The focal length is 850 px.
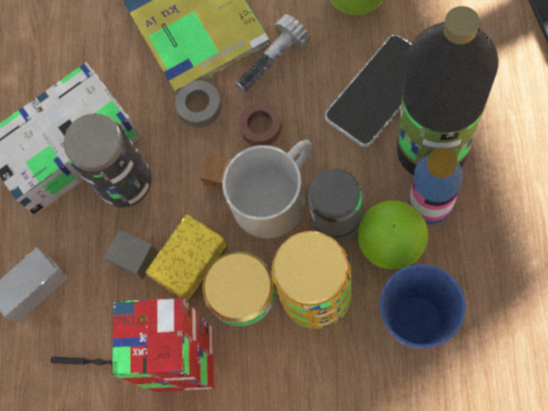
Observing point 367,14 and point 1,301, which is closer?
point 1,301

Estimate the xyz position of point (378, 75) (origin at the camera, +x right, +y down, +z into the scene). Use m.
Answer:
(0.133, -0.165, 1.084)

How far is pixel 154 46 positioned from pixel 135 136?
0.129m

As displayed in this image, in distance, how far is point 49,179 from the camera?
1.030 metres

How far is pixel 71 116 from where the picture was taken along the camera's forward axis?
3.422 ft

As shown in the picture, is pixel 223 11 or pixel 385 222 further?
pixel 223 11

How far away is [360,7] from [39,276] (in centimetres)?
51.9

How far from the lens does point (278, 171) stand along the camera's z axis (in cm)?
106.2

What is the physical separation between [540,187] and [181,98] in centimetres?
45.8

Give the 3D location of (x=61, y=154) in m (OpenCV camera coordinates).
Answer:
(-0.261, -0.062, 1.029)

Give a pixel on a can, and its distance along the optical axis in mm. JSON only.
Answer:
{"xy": [239, 288], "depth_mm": 989}

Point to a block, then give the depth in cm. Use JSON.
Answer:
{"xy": [214, 171], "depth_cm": 103.9}

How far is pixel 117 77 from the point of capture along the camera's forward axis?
112.7cm

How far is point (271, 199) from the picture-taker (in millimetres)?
1052

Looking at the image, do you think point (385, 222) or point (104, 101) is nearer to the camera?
point (385, 222)

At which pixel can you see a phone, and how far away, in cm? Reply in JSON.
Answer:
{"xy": [372, 94], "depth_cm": 107.7}

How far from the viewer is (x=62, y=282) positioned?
1.044m

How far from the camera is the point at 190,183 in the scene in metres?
1.072

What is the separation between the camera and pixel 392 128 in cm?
106.9

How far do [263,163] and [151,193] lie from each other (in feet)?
0.498
